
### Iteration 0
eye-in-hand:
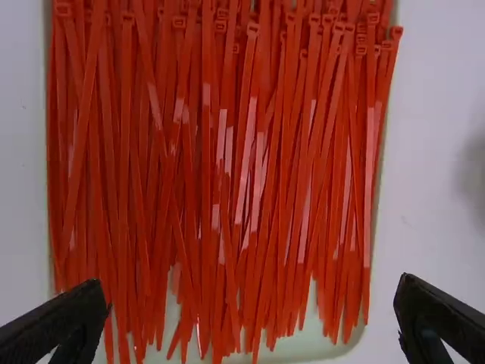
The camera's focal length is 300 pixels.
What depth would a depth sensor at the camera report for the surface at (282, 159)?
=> about 9.3 in
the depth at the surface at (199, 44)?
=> about 8.2 in
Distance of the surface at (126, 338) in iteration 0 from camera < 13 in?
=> yes

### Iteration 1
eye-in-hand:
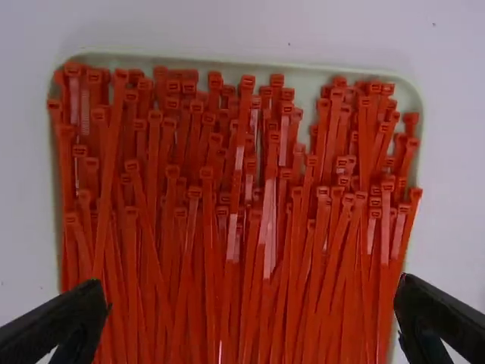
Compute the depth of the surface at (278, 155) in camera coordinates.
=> about 8.3 in
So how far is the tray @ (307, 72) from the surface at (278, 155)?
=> about 2.5 in

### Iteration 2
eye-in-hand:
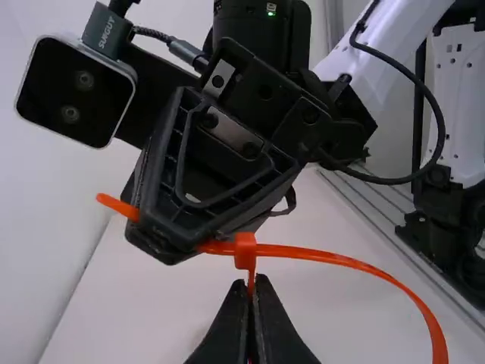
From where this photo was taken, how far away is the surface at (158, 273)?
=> about 25.4 in
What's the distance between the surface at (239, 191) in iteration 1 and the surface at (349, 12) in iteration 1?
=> about 6.0 in
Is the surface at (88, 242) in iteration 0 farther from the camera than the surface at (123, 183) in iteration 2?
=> no
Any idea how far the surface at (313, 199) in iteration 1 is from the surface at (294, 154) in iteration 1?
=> about 1.5 in
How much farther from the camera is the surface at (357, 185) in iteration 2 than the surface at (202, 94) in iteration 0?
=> 21.3 in
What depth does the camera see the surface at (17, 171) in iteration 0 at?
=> about 7.8 in
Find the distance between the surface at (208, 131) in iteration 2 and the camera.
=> about 5.2 in
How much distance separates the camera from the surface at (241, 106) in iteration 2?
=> about 5.9 in
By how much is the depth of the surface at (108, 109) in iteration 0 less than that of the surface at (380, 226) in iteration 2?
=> 15.9 in
